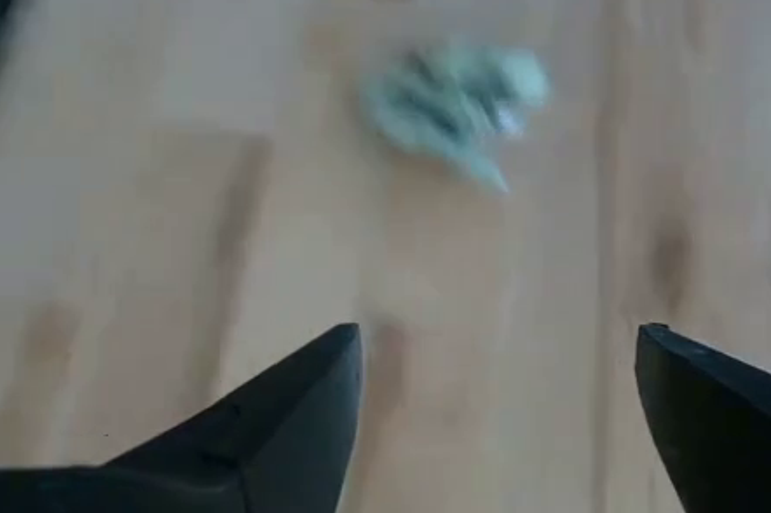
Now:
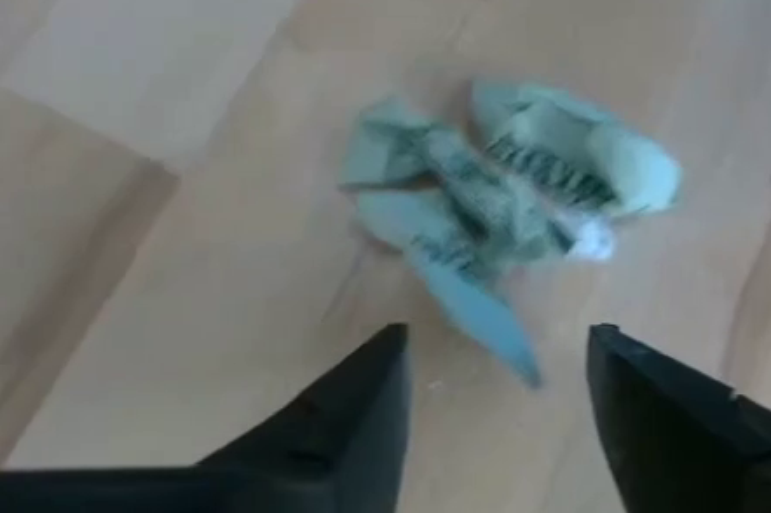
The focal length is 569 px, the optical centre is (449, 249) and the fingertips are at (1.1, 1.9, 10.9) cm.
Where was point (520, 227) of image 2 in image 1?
[471, 119]
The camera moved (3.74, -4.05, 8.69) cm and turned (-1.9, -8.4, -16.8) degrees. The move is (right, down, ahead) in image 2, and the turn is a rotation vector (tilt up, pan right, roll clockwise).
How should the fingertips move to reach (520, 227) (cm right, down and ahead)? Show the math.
Same point in image 1: (471, 119)
Lens distortion: small
Corrected for the turn = (471, 119) rotated by (1.9, 8.4, 16.8) degrees = (596, 121)
Disparity in y = 121 - 227 = -106 px
Pixels from centre = 121 - 249 = -128 px
Depth = (focal length * move down - pixels from centre * move ahead) / disparity = (569 * (-4.05) - (-128) * 8.69) / (-106) = (-2304.45 - (-1112.32)) / (-106) = -1192.13 / (-106) = 11.2 cm
Right of the camera = (x - centre x) * depth / focal length = (520 - 449) * 11.2 / 569 = 1.4 cm
Down from the camera = (y - centre y) * depth / focal length = (227 - 249) * 11.2 / 569 = -0.4 cm
From the fingertips = (right, down, depth) - fingertips = (1.4, -0.4, 11.2) - (1.1, 1.9, 10.9) = (0.3, -2.3, 0.3) cm
Would closing now pinch that exact spot? no
